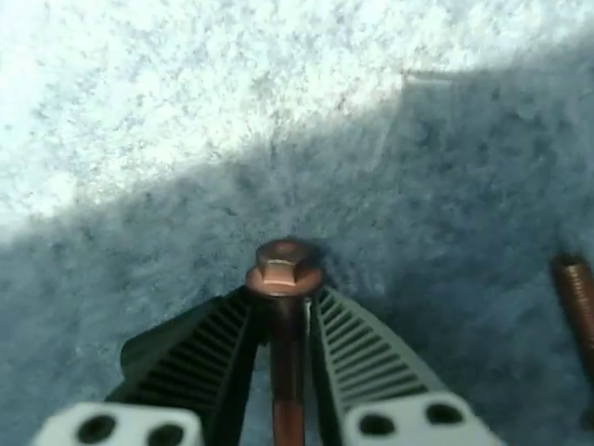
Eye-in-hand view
The estimated distance from the carpet at (445,186) to the bolt at (283,270) is 48 mm.
The distance from the camera to the spot at pixel (546,354) exceeds that to the bolt at (283,270) by 26 mm.
Going straight from the spot at pixel (85,133) to the spot at pixel (57,405) covers 108 mm.
The distance from the camera to the carpet at (445,186) is 110 mm.
The actual distance between the spot at pixel (414,62) and the spot at pixel (221,62) is close to 45 mm.
